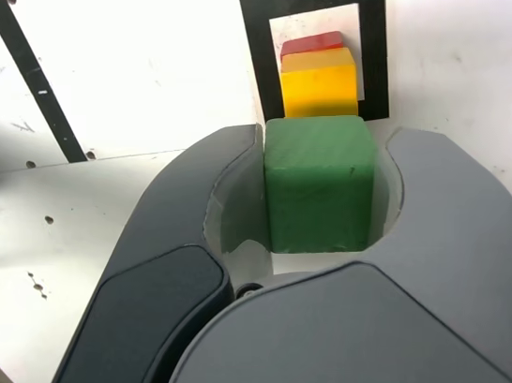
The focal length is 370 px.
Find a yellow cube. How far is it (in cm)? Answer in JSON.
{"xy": [320, 85], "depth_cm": 19.6}
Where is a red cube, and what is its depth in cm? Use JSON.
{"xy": [312, 41], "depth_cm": 24.9}
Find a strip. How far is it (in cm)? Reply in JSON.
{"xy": [32, 74], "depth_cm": 29.6}
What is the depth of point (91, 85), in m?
0.297
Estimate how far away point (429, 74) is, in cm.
26.6
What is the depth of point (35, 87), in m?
0.302
